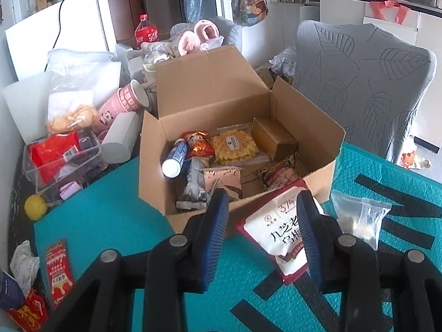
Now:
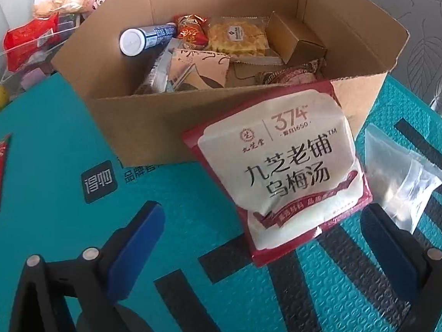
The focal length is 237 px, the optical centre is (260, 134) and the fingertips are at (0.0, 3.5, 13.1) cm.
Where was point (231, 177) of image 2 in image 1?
[264, 240]
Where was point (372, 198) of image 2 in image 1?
[343, 231]
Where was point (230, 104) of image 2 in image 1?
[254, 203]
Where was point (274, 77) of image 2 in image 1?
[269, 174]
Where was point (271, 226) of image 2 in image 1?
[289, 260]
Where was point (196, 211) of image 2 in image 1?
[243, 264]
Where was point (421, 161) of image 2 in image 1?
[370, 202]
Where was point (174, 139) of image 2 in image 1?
[229, 228]
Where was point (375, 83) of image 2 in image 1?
[330, 167]
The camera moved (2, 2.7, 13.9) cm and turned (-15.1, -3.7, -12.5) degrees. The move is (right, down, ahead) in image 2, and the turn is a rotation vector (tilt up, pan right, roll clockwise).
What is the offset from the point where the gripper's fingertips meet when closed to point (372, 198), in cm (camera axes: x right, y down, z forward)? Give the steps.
In image 1: (343, 231)
Lens distortion: too large to triangulate
Depth by eye ≈ 16.4 cm
Right of the camera ≈ 8.7 cm
Down from the camera ≈ 4.9 cm
Offset = (right, down, depth) - fingertips = (8.7, 4.9, 16.4) - (0.0, 3.5, 13.1) = (8.7, 1.4, 3.3) cm
Is that point where the fingertips would close? no
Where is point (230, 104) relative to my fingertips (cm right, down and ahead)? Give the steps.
In image 1: (254, 203)
Lens distortion: too large to triangulate
Depth by eye ≈ 14.9 cm
Right of the camera = (x - centre x) * depth / focal length = (230 - 260) * 14.9 / 237 = -1.9 cm
Down from the camera = (y - centre y) * depth / focal length = (104 - 134) * 14.9 / 237 = -1.9 cm
Offset = (right, down, depth) - fingertips = (-1.9, -1.9, 14.9) - (0.0, 3.5, 13.1) = (-1.9, -5.4, 1.8) cm
Is that point where the fingertips would close? no
